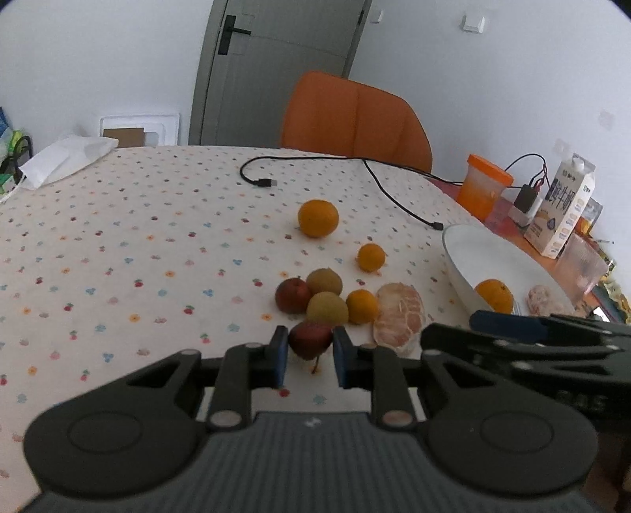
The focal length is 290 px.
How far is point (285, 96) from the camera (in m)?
1.504
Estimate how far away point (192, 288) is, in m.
0.194
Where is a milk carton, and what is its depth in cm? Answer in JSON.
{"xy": [559, 225], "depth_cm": 42.7}
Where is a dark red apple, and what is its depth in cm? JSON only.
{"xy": [292, 298], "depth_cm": 19.2}
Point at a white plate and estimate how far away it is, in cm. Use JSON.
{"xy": [476, 255], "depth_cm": 31.9}
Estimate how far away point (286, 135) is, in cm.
61.1
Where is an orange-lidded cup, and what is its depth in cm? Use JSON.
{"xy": [487, 180], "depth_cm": 45.7}
